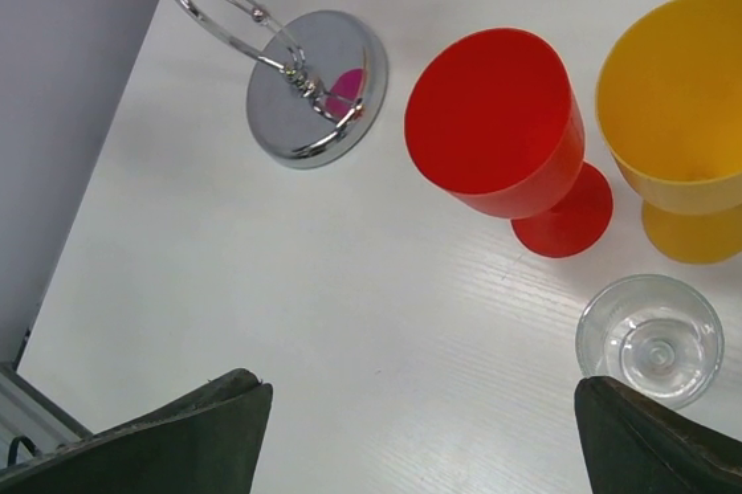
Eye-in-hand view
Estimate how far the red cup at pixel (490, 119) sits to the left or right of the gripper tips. 3.5 cm to the right.
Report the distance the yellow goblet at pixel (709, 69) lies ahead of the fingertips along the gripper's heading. 17.8 cm.
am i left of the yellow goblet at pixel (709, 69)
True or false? True.
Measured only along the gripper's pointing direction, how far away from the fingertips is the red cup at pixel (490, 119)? 20.2 cm.
